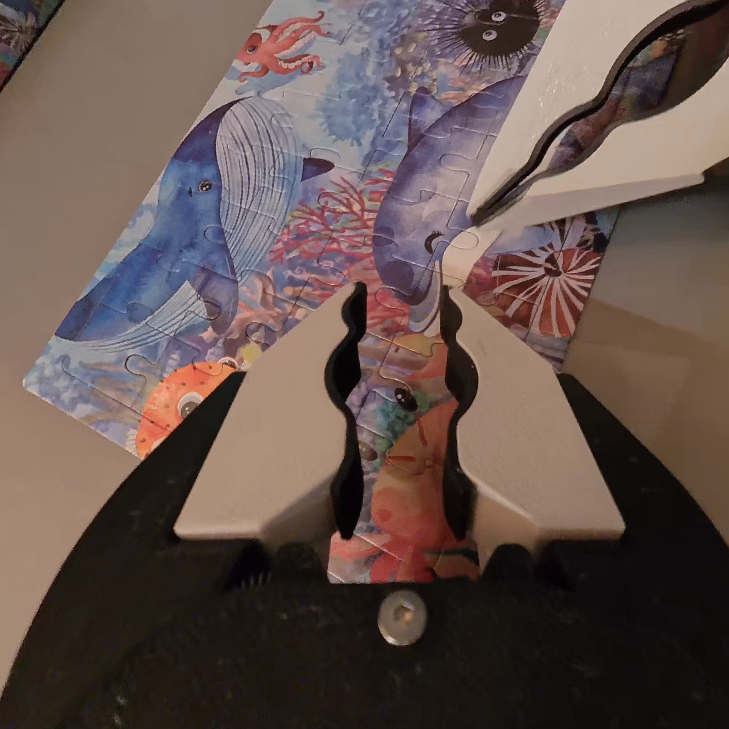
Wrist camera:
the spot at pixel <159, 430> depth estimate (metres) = 0.19
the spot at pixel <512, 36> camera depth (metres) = 0.18
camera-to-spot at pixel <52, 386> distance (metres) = 0.21
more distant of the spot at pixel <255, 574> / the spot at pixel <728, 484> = spot at pixel <728, 484>
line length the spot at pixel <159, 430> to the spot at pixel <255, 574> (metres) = 0.14
